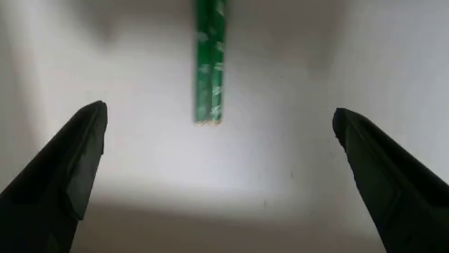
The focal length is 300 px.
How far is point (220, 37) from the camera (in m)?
0.140
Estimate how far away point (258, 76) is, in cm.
15.2
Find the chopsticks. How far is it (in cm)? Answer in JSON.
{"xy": [211, 59], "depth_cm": 14.6}
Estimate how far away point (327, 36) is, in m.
0.141
